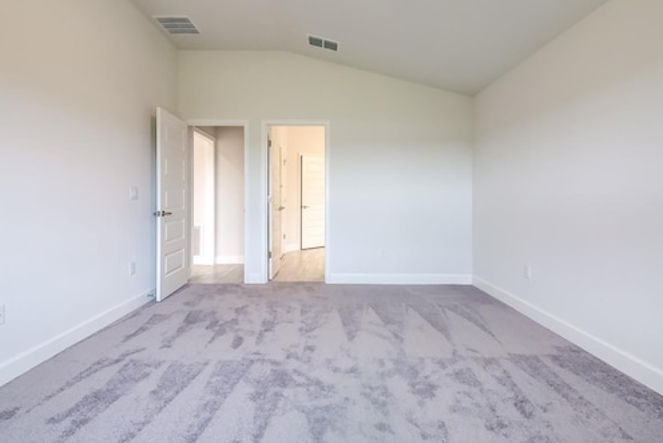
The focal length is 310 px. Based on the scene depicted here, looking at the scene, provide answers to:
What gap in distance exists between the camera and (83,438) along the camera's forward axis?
1409 mm

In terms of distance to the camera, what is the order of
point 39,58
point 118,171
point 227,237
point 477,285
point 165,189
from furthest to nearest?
point 227,237 → point 477,285 → point 165,189 → point 118,171 → point 39,58

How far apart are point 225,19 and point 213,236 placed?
322cm

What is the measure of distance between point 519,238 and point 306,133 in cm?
455

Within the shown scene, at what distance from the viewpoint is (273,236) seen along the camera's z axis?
165 inches

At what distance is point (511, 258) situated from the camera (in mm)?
3173

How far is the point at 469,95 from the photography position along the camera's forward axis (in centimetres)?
382

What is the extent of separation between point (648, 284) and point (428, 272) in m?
2.23

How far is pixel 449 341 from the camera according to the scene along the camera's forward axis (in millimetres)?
2411

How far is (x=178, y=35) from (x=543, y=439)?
14.7 feet

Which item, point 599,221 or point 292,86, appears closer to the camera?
point 599,221

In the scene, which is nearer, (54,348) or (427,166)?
(54,348)

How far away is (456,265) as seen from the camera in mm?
3995

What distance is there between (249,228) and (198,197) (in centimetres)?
172

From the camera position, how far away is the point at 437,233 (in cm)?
396

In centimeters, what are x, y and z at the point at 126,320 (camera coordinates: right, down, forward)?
(-180, 84, 271)

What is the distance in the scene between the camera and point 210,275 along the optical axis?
14.3 feet

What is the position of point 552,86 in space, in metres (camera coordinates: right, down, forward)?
(1.80, -1.12, 2.50)

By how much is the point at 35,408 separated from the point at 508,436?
2285 millimetres

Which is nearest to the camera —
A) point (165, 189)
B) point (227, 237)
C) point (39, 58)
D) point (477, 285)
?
point (39, 58)

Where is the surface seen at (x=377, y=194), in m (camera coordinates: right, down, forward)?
(0.57, -0.36, 3.91)

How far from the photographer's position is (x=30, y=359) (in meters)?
1.93
